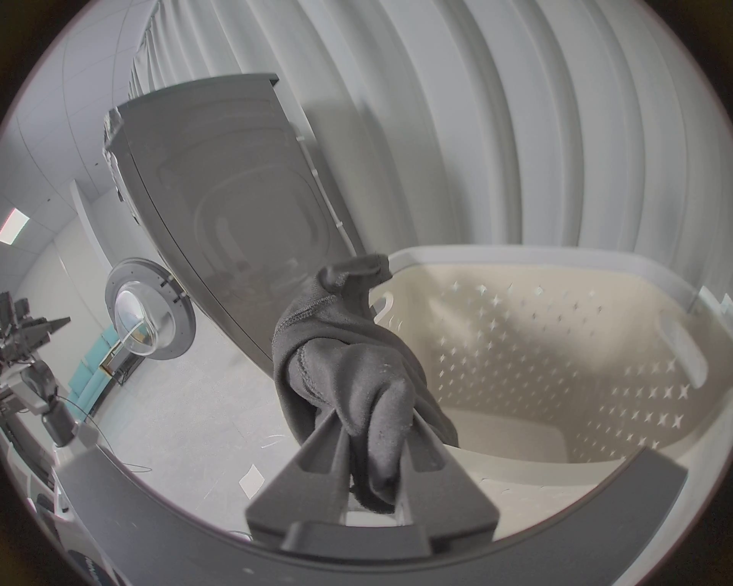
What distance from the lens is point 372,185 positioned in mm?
613

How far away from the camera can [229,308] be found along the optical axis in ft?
1.066

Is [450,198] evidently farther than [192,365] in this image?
No

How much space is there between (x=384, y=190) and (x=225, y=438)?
104.7 centimetres

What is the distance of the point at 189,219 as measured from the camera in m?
0.255

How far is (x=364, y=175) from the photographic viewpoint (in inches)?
23.29

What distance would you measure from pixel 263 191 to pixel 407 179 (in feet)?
1.247

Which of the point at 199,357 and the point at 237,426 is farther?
the point at 199,357

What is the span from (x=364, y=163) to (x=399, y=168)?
0.144m

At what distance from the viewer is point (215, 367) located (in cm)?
89.7

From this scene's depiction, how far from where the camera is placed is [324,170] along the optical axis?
538mm

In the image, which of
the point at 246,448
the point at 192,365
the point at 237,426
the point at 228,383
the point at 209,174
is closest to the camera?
the point at 209,174

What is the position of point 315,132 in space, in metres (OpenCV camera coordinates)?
(-0.161, -0.497, 0.504)

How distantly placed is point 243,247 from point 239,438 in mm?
644

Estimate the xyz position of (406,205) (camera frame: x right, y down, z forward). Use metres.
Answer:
(0.115, -0.261, 0.559)

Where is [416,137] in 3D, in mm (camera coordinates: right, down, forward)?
(134, -426, 453)

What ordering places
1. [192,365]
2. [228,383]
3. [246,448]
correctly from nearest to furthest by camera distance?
1. [246,448]
2. [228,383]
3. [192,365]

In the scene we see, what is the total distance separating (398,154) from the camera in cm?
47.1

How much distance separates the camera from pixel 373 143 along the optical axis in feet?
1.668

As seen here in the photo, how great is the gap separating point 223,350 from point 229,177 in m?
1.103

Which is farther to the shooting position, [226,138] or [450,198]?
[450,198]

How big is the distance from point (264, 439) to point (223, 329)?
1.404 ft

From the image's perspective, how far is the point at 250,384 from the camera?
0.707m
